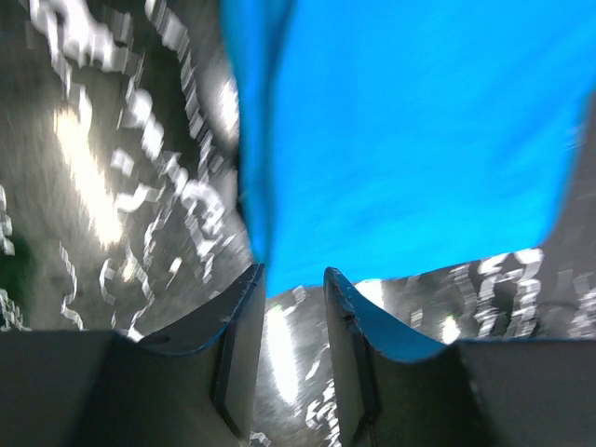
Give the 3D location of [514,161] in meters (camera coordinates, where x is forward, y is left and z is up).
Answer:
(0.233, -0.139, 0.042)

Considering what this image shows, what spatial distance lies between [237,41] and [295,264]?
0.120m

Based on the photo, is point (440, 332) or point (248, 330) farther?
point (440, 332)

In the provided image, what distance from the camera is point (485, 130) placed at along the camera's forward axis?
217 millimetres

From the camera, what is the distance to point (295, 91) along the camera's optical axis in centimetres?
17.5

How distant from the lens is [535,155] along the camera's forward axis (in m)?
0.237

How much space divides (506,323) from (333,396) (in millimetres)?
341

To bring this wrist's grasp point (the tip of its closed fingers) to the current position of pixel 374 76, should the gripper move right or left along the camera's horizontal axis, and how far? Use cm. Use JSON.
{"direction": "right", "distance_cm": 4.0}

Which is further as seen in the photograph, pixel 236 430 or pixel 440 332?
pixel 440 332

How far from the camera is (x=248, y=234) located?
0.739 feet

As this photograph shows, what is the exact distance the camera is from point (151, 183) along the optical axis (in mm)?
193

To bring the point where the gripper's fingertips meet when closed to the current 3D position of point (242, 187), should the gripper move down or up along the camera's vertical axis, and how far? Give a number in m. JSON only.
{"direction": "up", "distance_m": 0.042}

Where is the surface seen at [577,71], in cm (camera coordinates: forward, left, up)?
(22.2, -17.2, 9.6)

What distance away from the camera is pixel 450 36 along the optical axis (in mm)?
184

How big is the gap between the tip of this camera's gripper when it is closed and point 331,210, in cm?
6.0

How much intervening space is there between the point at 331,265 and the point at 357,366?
15.7 centimetres

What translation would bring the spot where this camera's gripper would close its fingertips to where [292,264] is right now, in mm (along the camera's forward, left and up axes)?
(60, 2, -2)

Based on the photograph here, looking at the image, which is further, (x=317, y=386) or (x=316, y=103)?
(x=317, y=386)

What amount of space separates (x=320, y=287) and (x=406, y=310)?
0.298ft

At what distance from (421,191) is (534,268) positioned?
0.208 meters

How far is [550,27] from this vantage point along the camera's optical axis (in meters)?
0.203

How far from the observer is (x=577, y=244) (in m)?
0.348

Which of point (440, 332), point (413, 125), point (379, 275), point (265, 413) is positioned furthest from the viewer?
point (440, 332)

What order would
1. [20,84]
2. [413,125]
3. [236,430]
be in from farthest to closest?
[413,125] → [20,84] → [236,430]

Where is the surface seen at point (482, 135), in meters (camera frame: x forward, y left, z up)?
(0.217, -0.111, 0.055)

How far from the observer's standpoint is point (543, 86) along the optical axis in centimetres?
21.8
